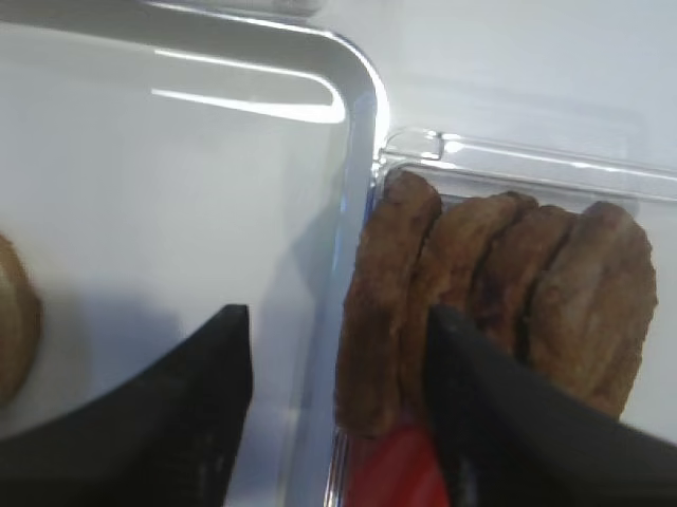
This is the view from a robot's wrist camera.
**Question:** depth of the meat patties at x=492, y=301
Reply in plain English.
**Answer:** Around 162 millimeters.

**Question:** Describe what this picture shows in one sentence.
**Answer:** Two blurry black gripper fingers reach over a shiny, pale tray and a container holding a row of browned, patty-like food pieces, with something red below them.

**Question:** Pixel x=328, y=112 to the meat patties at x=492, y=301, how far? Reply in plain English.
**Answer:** Around 103 millimeters.

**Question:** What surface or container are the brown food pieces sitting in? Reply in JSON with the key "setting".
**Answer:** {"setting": "a clear-rimmed container next to a shiny, pale tray"}

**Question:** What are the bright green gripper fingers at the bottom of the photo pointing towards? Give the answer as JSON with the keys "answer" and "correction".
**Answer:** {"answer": "the brown food pieces and the tray beside them", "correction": "the gripper fingers are black, not bright green"}

